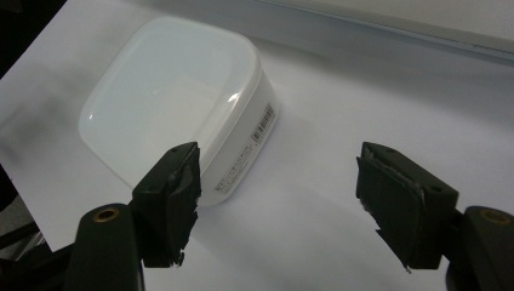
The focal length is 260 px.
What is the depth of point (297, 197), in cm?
18.3
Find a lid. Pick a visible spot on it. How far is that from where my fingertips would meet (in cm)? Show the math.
Where the fingertips would meet: at (277, 160), depth ~ 11.2 cm
Lid: at (172, 93), depth ~ 16.6 cm
Ahead = object depth - fingertip depth = 16.6 - 11.2 = 5.4 cm
Right of the fingertips ~ -6.2 cm
Down from the fingertips ~ -3.9 cm
Straight-line distance = sqrt(ahead**2 + right**2 + down**2) = sqrt(5.4**2 + (-6.2)**2 + (-3.9)**2) = 9.1 cm
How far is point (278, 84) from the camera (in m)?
0.22
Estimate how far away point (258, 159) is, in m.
0.20
